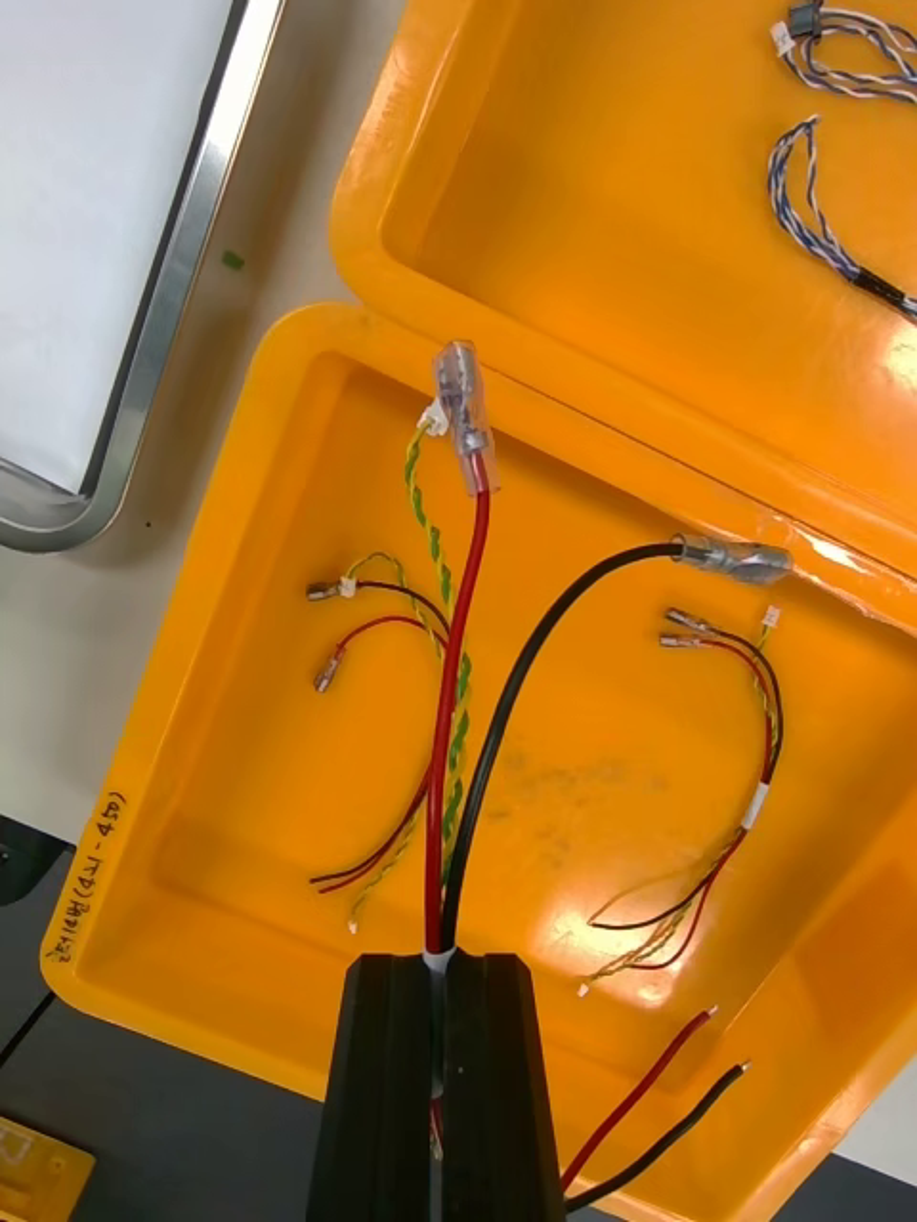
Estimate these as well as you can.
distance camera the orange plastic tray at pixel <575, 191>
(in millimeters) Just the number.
267
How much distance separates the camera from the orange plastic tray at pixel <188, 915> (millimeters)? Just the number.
364
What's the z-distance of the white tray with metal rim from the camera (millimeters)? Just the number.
267
